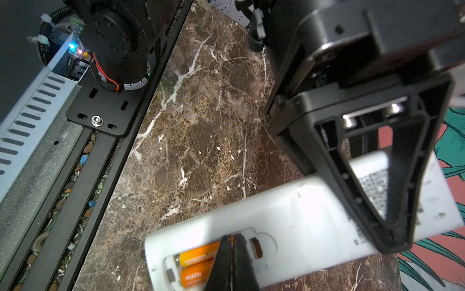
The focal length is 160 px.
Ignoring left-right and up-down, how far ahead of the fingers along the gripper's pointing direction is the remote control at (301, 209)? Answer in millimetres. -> Approximately 7 mm.
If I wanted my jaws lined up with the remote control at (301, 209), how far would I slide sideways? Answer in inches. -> Should be 1.6 in to the right.
